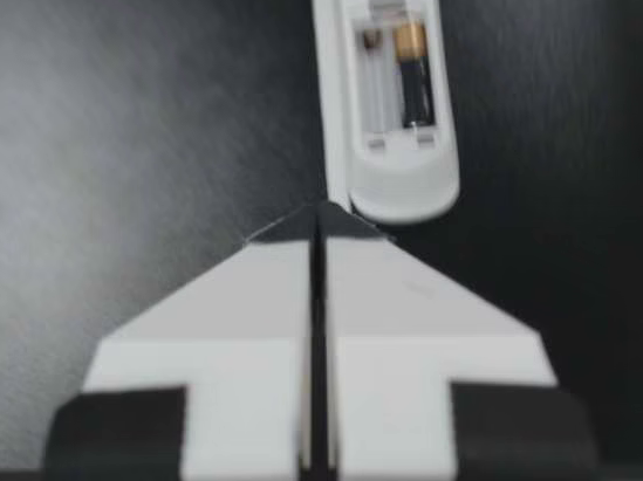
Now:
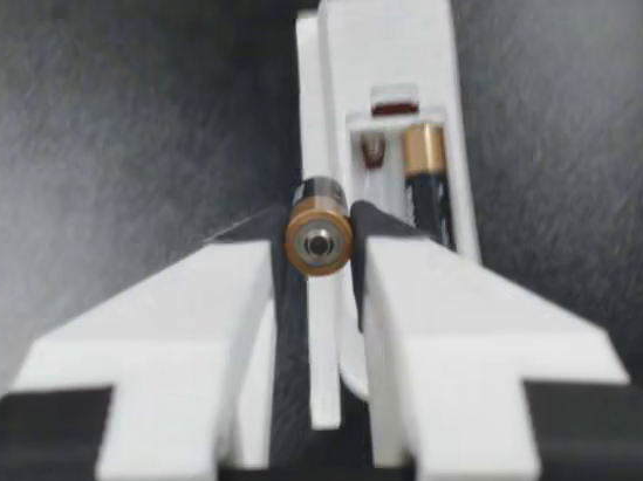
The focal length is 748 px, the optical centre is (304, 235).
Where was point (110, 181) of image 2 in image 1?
[169, 70]
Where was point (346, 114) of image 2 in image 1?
[350, 12]
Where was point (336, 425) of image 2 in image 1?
hidden
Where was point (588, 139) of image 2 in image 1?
[539, 23]
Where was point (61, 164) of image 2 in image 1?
[129, 57]
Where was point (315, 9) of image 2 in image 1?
out of view
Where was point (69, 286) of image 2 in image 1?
[145, 151]
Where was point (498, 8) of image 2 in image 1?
out of view
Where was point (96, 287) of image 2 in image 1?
[166, 152]
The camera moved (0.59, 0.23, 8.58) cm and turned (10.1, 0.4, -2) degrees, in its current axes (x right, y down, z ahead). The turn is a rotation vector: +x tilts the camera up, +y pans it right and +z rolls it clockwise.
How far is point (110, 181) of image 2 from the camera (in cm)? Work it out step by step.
Same point in image 1: (169, 70)
Lens distortion: small
Without the rotation = (169, 70) rotated by (-10.1, -0.4, 2) degrees = (170, 200)
Parallax in x = 170 - 110 = 60 px
Pixels from centre = 170 - 304 = -134 px
Depth = (focal length * move right - pixels from centre * move ahead) / parallax = (748 * 0.59 - (-134) * 8.58) / 60 = (441.32 - (-1149.72)) / 60 = 1591.04 / 60 = 26.5 cm
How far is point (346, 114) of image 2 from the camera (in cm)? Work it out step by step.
Same point in image 1: (350, 12)
Lens distortion: small
Without the rotation = (350, 12) rotated by (-10.1, -0.4, 2) degrees = (348, 151)
Parallax in y = 151 - 114 = 37 px
Pixels from centre = 151 - 235 = -84 px
Depth = (focal length * move down - pixels from centre * move ahead) / parallax = (748 * 0.23 - (-84) * 8.58) / 37 = (172.04 - (-720.72)) / 37 = 892.76 / 37 = 24.1 cm
